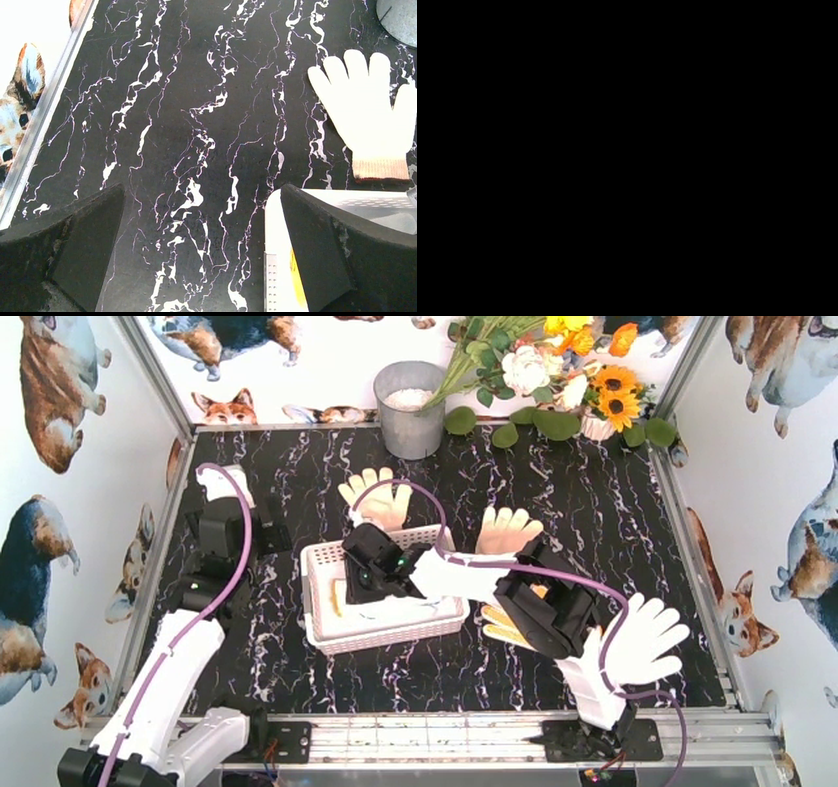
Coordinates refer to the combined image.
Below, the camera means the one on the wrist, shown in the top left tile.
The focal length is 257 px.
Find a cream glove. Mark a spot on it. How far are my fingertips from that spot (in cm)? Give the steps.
Where the fingertips would meet: at (202, 190), depth ≈ 14.9 cm
Cream glove: at (364, 111), depth ≈ 36.6 cm
Forward = object depth − fingertip depth = 36.6 − 14.9 = 21.7 cm
Right of the fingertips ≈ 23.5 cm
Down from the fingertips ≈ -8.8 cm
Total distance = √(forward² + right² + down²) = √(21.7² + 23.5² + (-8.8)²) = 33.2 cm
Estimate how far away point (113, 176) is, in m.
0.36
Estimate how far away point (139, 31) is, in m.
0.42
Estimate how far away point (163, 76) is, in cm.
39.9
